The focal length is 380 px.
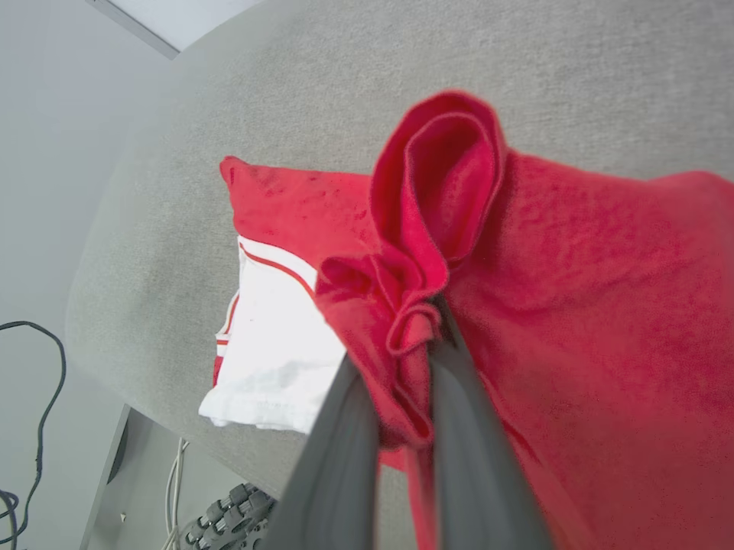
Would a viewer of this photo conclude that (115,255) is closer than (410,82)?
No

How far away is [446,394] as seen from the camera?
0.069 metres

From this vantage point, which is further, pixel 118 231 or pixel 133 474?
pixel 133 474

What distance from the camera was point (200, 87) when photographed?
466mm

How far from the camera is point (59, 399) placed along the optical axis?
86.0 cm

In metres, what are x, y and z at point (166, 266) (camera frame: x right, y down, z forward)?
(-0.192, -0.008, 0.375)

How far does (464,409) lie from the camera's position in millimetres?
64

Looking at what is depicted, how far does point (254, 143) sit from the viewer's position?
13.31 inches

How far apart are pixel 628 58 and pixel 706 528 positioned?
0.196 meters

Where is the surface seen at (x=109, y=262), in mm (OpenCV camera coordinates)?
(-311, -15, 474)

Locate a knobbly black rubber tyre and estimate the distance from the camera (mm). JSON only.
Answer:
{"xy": [231, 512], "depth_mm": 486}

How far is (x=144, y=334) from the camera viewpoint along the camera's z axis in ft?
1.243

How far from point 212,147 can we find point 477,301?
346 millimetres

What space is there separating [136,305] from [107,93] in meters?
0.714

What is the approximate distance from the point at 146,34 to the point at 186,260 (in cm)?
85.3

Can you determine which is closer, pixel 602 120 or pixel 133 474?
pixel 602 120

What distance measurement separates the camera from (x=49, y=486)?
869 mm

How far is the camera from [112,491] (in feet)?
3.468
